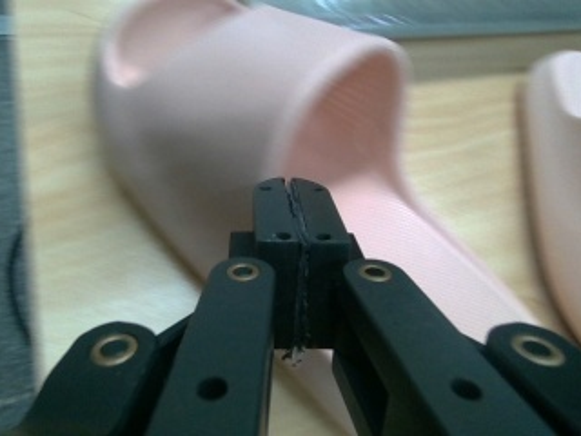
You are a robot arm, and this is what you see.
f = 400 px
1. Which one is farther, camera-wise: point <227, 222> or point <374, 386>? Tell me briefly.
Point <227, 222>.
2. How far back from the lens is point <414, 148>? Tell me briefly.
24.1cm or so.
3. Based on this photo, what's the distance between point <227, 222> and point <462, 126>? Tell me briefly.
Around 19.8cm.
4. Distance from point <374, 386> to point <293, 287>? Tell me briefly.
That's roughly 2.5cm.
5. I need to know which is nearer the camera, point <173, 346> or point <462, 126>. Tell me briefly.
Point <173, 346> is closest.
6. How far from the camera would you say point <293, 287> is? Tell me briefly.
That's 8.3cm.
7. what is distance between point <414, 148> and point <569, 335>
Tell me briefly.
They're about 12.3cm apart.
